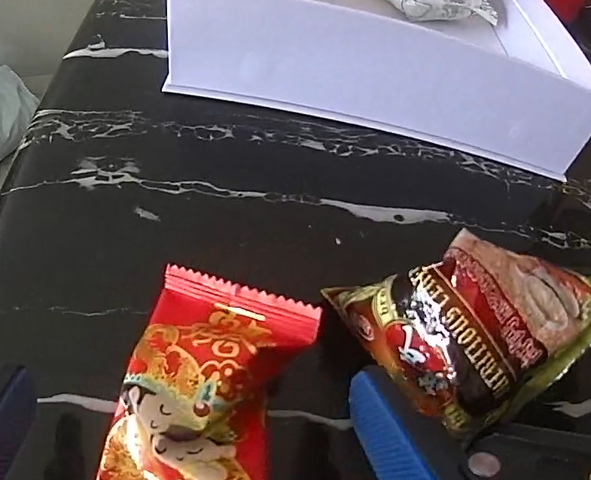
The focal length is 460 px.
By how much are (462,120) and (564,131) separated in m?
0.060

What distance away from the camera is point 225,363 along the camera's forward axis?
117 millimetres

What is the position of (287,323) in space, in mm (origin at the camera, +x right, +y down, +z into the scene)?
(-2, 23, 129)

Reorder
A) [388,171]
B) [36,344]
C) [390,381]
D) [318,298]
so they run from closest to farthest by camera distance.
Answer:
1. [390,381]
2. [36,344]
3. [318,298]
4. [388,171]

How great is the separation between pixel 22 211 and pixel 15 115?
0.454m

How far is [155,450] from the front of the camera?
0.102 metres

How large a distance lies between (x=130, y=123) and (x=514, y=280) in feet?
0.555

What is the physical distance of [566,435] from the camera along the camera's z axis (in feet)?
0.338

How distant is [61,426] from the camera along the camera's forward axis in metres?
0.121

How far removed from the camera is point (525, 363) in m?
0.111

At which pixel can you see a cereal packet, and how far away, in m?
(472,336), 0.113 m

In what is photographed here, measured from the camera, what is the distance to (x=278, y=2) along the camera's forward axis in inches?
6.75

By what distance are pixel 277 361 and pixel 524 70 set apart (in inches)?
6.57

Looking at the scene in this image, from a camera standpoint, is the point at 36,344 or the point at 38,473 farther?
the point at 36,344

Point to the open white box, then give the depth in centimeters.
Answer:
(360,80), 20.0 centimeters

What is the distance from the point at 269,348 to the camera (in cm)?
12.1

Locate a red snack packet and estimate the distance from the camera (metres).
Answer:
(201, 403), 0.112 metres

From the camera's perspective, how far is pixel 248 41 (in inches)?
7.39

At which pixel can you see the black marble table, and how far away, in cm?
(209,208), 17.8 cm

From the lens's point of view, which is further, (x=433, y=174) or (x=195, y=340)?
(x=433, y=174)

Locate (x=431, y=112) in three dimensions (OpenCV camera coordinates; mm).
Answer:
(67, -60, 211)
